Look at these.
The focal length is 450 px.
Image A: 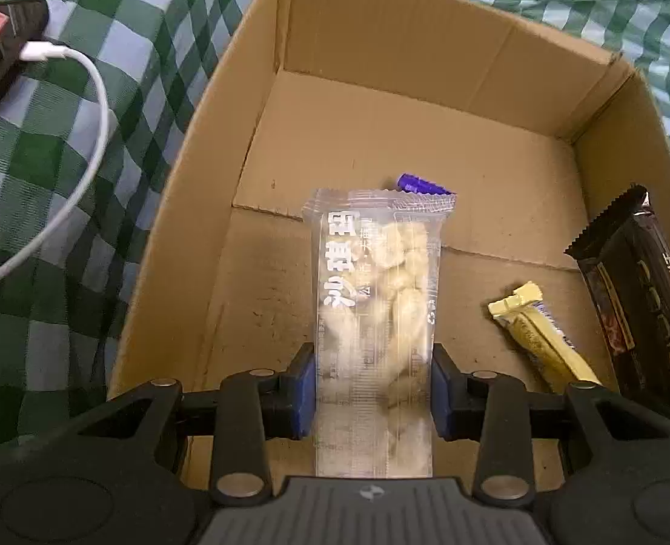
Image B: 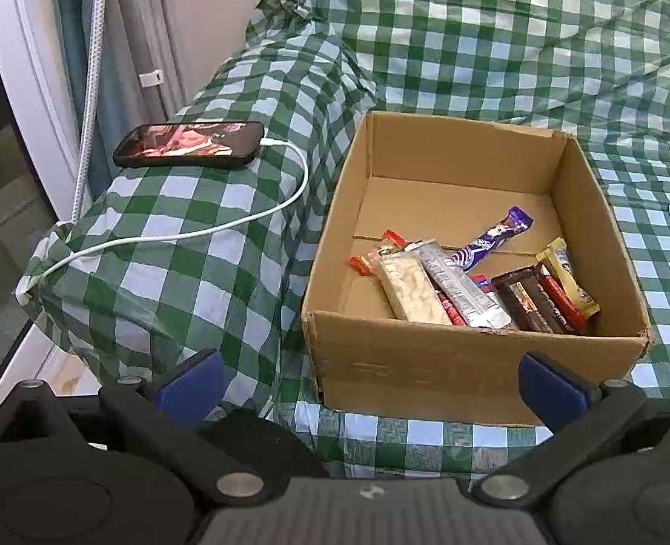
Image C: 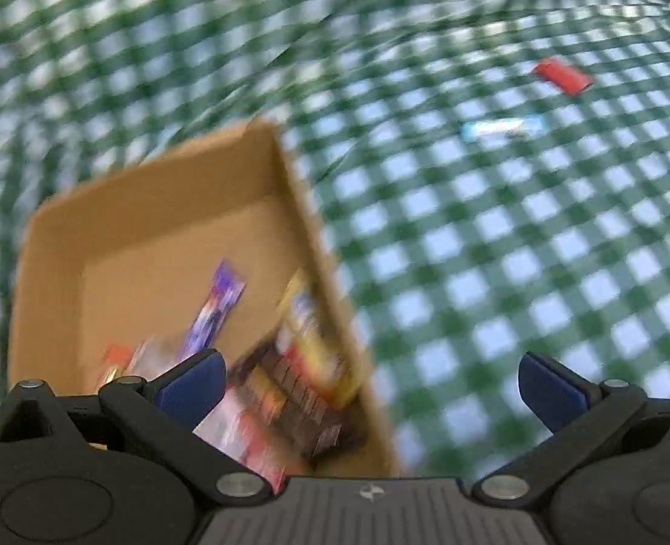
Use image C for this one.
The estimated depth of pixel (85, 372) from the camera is 40 centimeters.
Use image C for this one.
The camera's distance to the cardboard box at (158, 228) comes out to 47 centimeters.
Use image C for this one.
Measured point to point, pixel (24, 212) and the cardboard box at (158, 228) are 20 centimeters apart.
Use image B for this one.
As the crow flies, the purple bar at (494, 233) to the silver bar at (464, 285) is 7 centimeters.
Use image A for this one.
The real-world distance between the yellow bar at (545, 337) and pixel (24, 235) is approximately 28 centimeters.
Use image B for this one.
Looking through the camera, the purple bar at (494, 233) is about 48 centimeters away.
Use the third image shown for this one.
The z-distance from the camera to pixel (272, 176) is 46 centimeters.
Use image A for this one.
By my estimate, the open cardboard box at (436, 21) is 28 centimeters from the camera.
